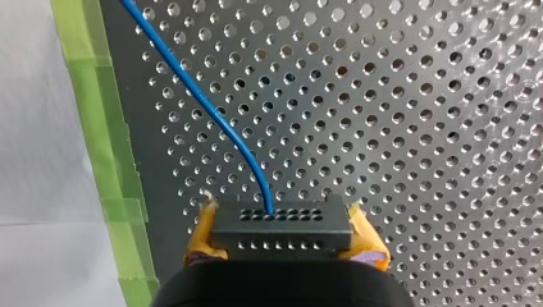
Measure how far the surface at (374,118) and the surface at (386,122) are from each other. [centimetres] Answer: 1.0
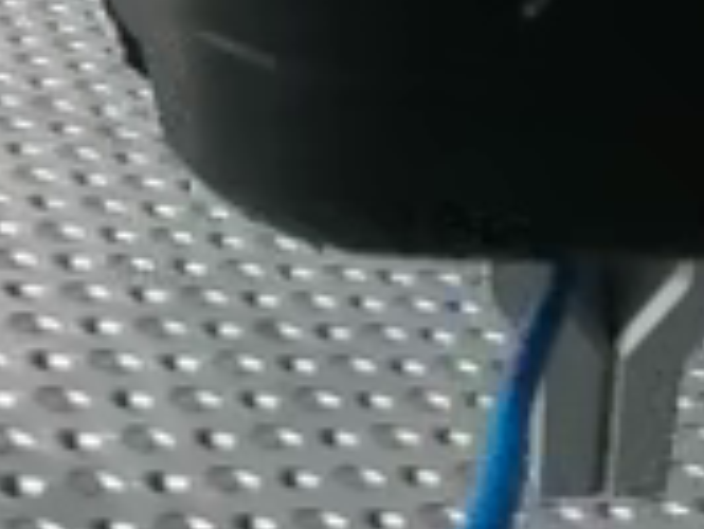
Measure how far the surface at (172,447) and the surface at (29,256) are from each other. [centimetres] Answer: 7.7
